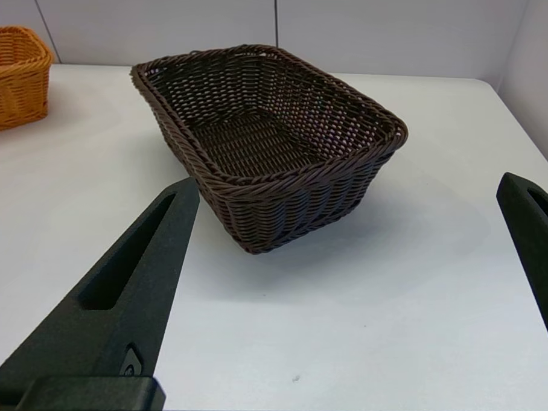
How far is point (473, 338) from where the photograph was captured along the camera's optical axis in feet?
0.99

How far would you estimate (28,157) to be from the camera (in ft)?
1.78

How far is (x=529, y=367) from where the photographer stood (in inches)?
11.04

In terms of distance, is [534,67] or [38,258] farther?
[534,67]

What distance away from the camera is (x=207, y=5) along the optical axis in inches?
26.13

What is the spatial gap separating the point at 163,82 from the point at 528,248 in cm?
47.6

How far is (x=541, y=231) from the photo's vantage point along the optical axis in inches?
3.69

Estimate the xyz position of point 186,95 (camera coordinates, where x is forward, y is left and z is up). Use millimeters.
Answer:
(517, 111, 143)

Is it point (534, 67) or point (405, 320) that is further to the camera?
point (534, 67)

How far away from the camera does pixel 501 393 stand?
0.878 feet

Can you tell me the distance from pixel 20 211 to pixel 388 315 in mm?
407

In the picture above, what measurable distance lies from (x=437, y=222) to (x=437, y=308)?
0.12 m

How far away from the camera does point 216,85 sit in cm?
53.2

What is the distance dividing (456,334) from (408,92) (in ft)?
1.57

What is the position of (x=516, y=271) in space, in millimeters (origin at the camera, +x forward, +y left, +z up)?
(353, -233, -63)

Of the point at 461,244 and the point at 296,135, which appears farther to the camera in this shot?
the point at 296,135

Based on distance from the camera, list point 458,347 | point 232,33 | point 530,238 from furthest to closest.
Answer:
1. point 232,33
2. point 458,347
3. point 530,238

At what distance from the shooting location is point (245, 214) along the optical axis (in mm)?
335

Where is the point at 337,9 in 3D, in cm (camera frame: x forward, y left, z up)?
(64.0, -10.7, 32.8)

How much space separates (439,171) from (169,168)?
0.34 meters

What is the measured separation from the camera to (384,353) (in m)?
0.30

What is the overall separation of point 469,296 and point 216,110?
393 millimetres

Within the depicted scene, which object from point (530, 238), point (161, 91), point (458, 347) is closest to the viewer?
point (530, 238)
